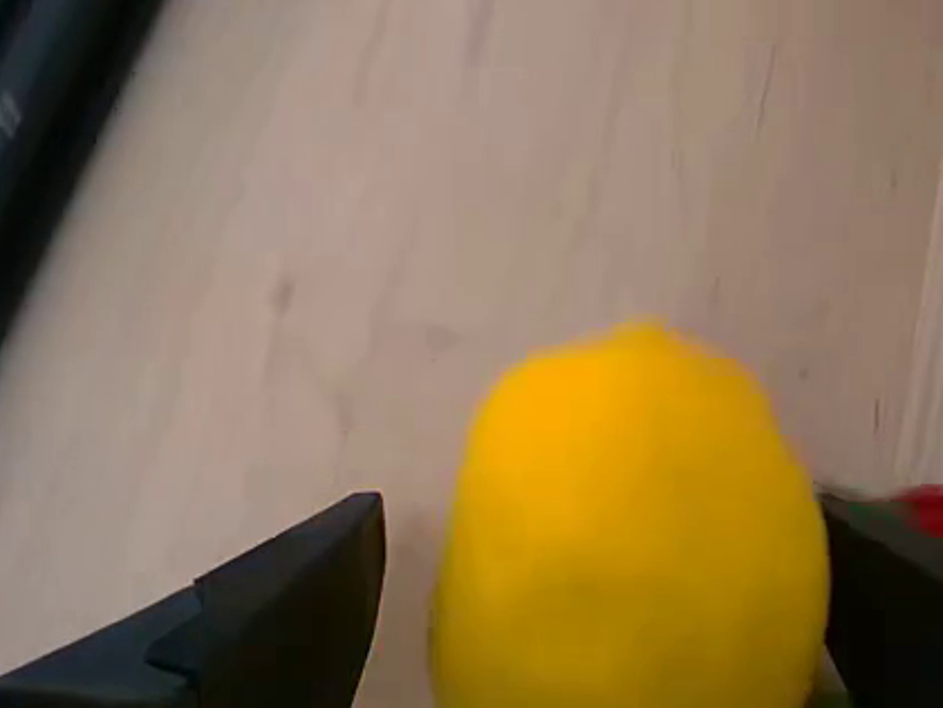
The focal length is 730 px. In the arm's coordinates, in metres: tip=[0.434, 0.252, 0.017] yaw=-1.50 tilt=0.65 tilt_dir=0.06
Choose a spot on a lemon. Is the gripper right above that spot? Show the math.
Lemon: pixel (632, 583)
Spot straight below the gripper: (599, 538)
Offset right in the picture ≈ 0.000 m
Offset up in the picture ≈ -0.009 m
Picture right, in the arm's axes = (cos(yaw), sin(yaw)) = (cos(-1.50), sin(-1.50)) = (0.071, -0.997)
Picture up, in the arm's axes = (-sin(yaw), cos(yaw)) = (0.997, 0.071)
Move = offset right × picture right + offset up × picture up = 0.000 × (0.071, -0.997) + (-0.009) × (0.997, 0.071) = (-0.009, -0.001) m
Target = tip + move = (0.434, 0.252) + (-0.009, -0.001) = (0.425, 0.251) m
Distance to move = √((-0.009)² + (-0.001)²) = 0.009 m
Lined up (within 0.02 m)? 0.009 < 0.02, so yes
